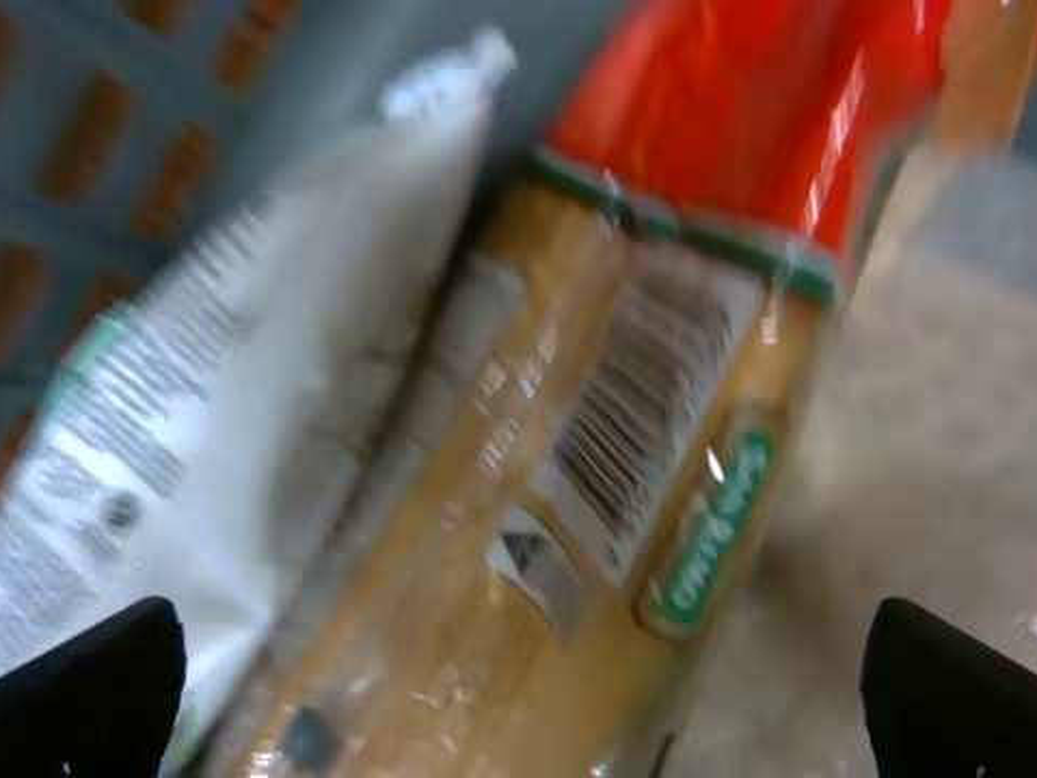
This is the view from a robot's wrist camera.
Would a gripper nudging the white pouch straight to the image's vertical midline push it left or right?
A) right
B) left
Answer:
A) right
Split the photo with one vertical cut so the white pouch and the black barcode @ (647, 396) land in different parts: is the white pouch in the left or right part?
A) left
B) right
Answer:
A) left
